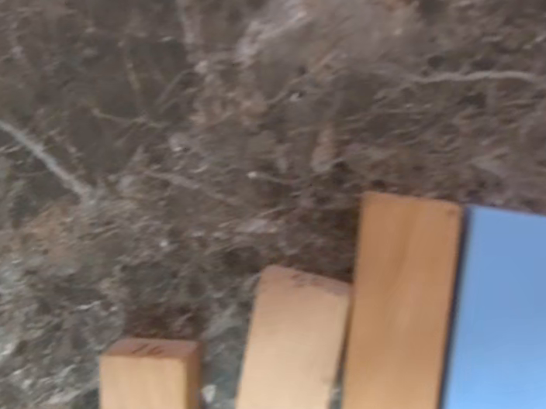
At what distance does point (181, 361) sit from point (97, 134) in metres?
0.066

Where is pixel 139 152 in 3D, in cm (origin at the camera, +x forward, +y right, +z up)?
(15.4, -3.8, 1.4)

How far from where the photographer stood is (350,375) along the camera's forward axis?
0.135 m

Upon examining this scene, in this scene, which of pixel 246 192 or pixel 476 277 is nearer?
pixel 476 277

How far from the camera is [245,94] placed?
0.148 m

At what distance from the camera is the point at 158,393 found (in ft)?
0.471

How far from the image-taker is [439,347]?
0.132 meters

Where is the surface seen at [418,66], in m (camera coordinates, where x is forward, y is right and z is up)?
(0.140, 0.040, 0.035)

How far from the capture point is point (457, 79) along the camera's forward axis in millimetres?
139

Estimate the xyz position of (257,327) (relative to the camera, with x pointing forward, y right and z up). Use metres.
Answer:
(0.138, -0.004, -0.030)

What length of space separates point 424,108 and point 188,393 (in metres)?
0.097

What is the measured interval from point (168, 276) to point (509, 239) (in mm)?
95

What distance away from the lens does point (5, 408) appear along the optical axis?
0.168 metres

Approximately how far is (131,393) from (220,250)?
0.043 metres

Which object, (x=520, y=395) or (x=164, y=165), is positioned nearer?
(x=520, y=395)

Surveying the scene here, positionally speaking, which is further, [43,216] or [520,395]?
[43,216]

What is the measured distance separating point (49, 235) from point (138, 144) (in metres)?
0.038

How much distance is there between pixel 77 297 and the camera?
16.1 centimetres

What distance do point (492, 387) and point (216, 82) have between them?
106 millimetres

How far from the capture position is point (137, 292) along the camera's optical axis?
158 mm

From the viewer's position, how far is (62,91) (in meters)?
0.157
